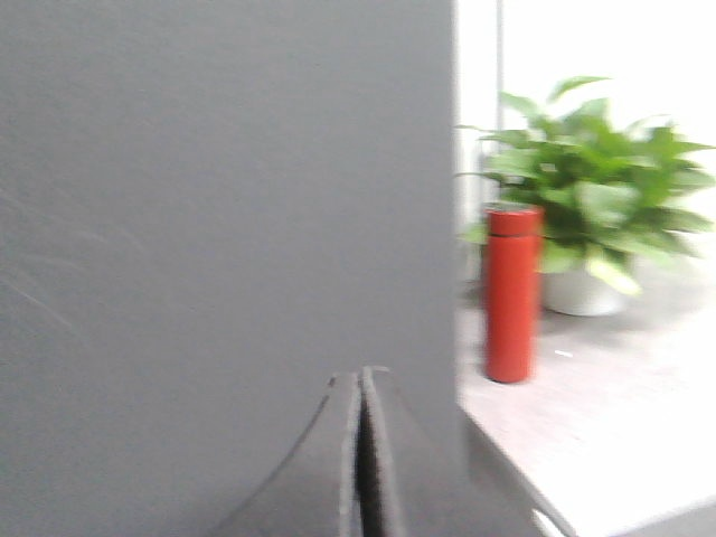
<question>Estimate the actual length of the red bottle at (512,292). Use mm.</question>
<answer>~240 mm</answer>
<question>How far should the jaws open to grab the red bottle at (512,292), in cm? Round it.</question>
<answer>~7 cm</answer>
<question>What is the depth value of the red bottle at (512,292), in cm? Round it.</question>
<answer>~71 cm</answer>
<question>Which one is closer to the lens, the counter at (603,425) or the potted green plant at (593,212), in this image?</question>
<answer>The counter</answer>
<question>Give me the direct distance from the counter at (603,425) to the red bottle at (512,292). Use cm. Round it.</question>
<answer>~18 cm</answer>
